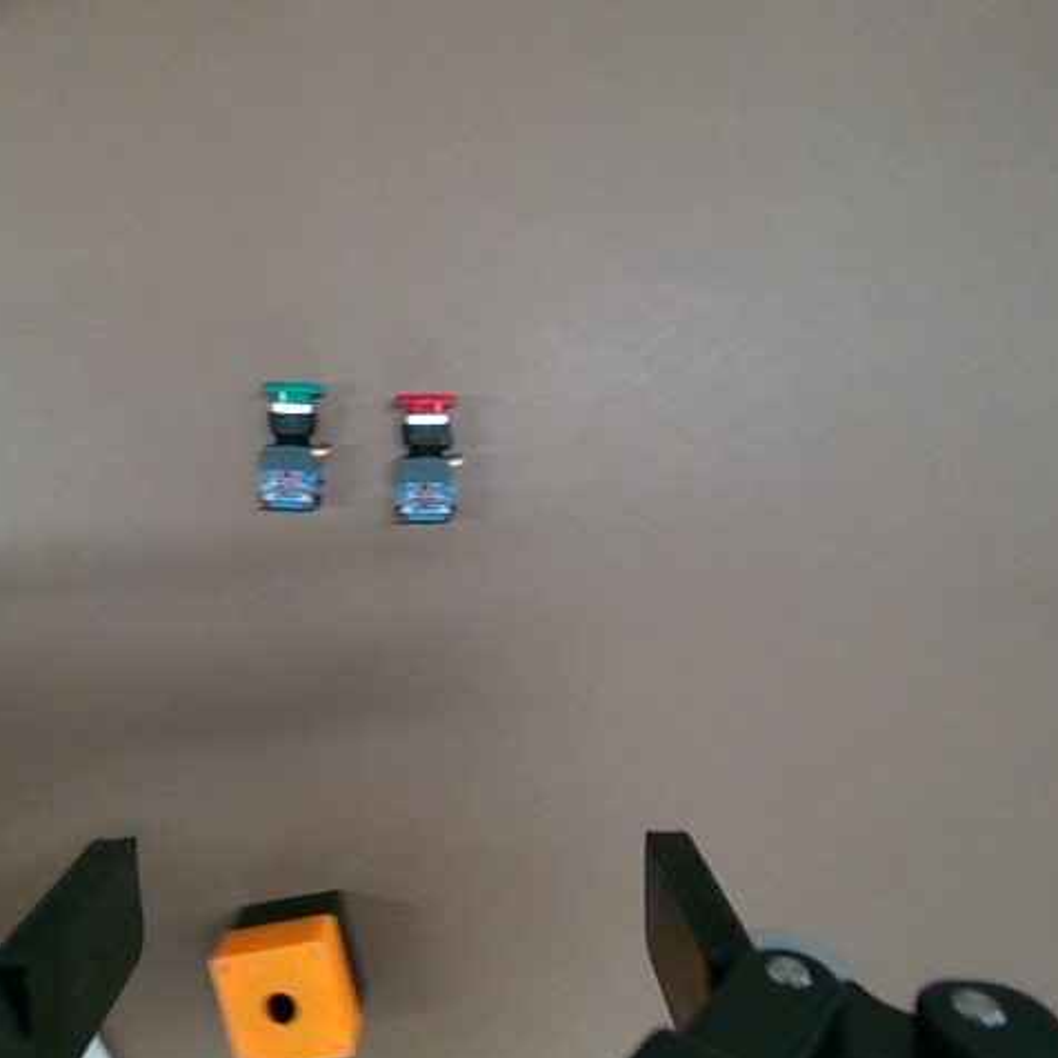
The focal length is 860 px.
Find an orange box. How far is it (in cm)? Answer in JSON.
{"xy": [283, 983], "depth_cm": 52.9}
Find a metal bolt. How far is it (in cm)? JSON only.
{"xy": [974, 1005], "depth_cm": 9.4}
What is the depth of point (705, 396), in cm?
53.2
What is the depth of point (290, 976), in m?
0.528
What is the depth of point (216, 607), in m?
0.568
